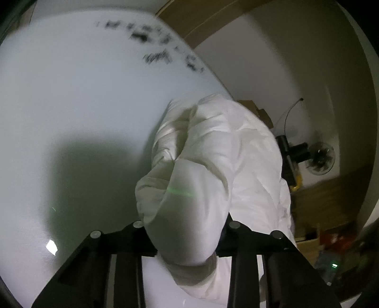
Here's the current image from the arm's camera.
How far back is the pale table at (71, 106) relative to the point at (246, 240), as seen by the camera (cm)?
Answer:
4.0 centimetres
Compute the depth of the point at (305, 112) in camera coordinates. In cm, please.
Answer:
125.4 centimetres
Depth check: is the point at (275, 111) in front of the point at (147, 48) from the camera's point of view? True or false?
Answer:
false
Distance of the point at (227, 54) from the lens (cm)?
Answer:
122.8 centimetres
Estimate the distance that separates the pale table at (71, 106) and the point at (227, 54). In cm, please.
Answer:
162.7 centimetres
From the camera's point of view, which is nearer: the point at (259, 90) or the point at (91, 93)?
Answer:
the point at (91, 93)
